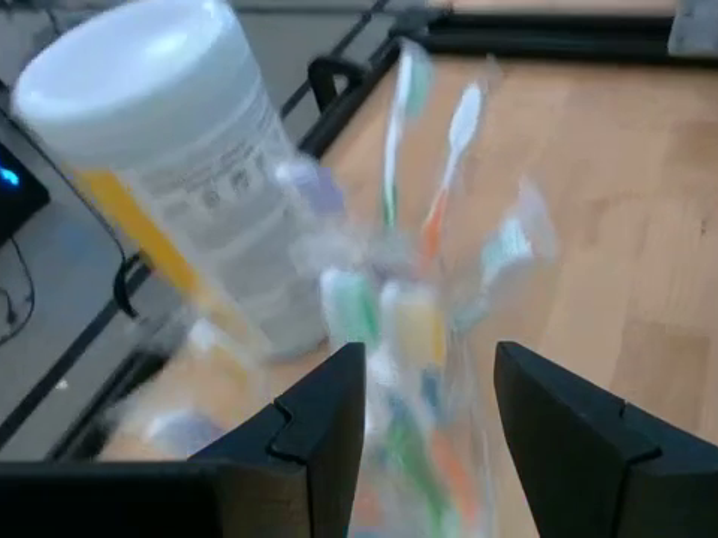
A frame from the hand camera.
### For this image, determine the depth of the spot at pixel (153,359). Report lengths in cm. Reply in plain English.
As far as I can tell, the spot at pixel (153,359) is 37.0 centimetres from the camera.

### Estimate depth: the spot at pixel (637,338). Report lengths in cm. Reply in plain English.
The camera sees the spot at pixel (637,338) at a depth of 29.5 centimetres.

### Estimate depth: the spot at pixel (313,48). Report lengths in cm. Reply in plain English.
In this image, the depth of the spot at pixel (313,48) is roughly 246.4 centimetres.

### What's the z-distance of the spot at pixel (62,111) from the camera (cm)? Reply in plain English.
From where the picture was taken, the spot at pixel (62,111) is about 20.1 centimetres away.

